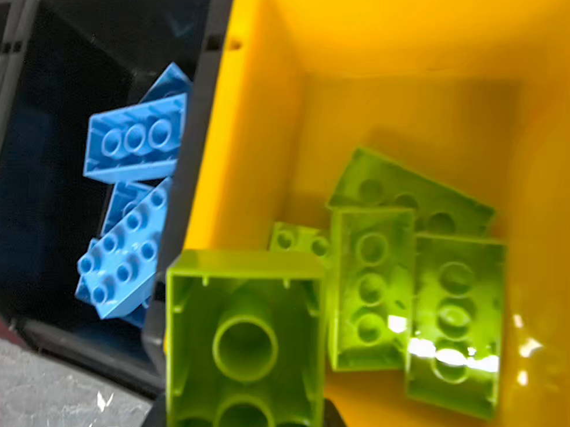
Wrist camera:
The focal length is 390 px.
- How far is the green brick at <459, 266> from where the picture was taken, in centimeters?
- The green brick at <459, 266> is at a depth of 14.9 centimeters.
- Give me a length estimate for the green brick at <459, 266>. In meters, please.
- The physical length of the green brick at <459, 266> comes to roughly 0.062 meters.
